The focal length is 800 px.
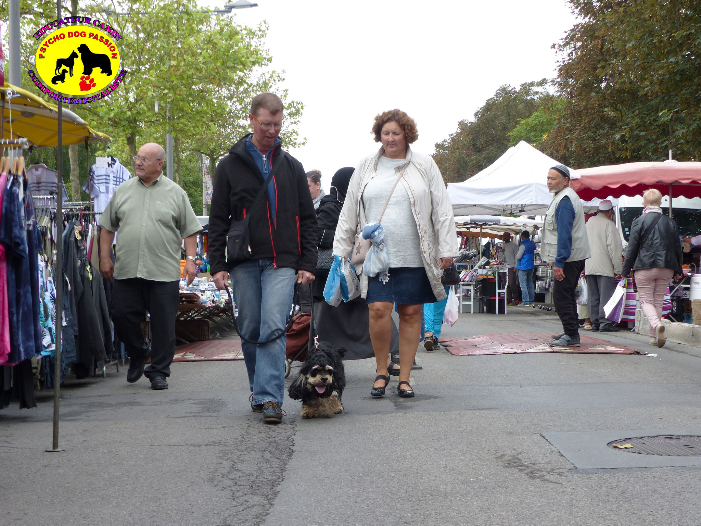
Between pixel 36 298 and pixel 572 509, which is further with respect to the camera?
pixel 36 298

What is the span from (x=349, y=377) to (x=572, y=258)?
3.21m

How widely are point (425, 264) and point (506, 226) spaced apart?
20960 mm

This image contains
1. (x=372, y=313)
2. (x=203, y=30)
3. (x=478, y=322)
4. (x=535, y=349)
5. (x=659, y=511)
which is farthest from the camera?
(x=203, y=30)

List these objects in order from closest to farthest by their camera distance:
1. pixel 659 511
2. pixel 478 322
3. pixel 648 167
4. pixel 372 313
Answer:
pixel 659 511
pixel 372 313
pixel 648 167
pixel 478 322

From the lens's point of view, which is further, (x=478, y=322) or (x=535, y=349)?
(x=478, y=322)

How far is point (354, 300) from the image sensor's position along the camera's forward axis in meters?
7.22

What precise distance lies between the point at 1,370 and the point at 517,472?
11.7 ft

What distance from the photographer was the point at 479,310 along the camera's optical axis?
61.4 ft

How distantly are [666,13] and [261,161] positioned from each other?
12793mm

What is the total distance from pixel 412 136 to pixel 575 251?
3.71 m

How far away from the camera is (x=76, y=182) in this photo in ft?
76.7

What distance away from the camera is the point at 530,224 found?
87.4 ft

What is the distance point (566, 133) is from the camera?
28.2 m

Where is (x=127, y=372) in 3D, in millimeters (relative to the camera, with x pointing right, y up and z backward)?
(-2273, -1109, -8141)

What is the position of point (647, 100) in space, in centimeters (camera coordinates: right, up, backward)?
(899, 492, -2423)

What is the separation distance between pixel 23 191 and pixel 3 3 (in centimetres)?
1192

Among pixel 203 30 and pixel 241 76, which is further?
pixel 241 76

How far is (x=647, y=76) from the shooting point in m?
17.2

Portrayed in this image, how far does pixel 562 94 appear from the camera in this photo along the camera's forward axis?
28469 millimetres

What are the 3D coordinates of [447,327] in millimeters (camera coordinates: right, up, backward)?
(1651, -1092, -13609)

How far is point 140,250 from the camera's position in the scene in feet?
22.7

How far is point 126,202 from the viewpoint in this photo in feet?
23.2
